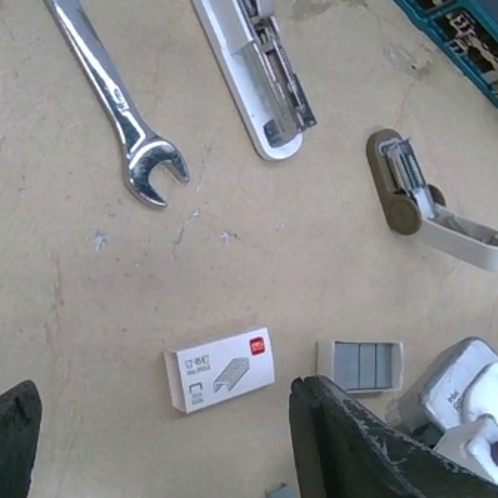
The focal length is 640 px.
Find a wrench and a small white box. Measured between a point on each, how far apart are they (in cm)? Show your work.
Wrench: pixel (150, 150), depth ≈ 31.8 cm
Small white box: pixel (224, 368), depth ≈ 31.9 cm
Offset in the image plane ≈ 11.5 cm
Depth offset = 31.9 − 31.8 = 0.1 cm
Distance = √(offset in the image plane² + depth offset²) = √(11.5² + 0.1²) = 11.5 cm
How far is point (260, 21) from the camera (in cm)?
32.2
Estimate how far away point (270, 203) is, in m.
0.36
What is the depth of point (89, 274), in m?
0.30
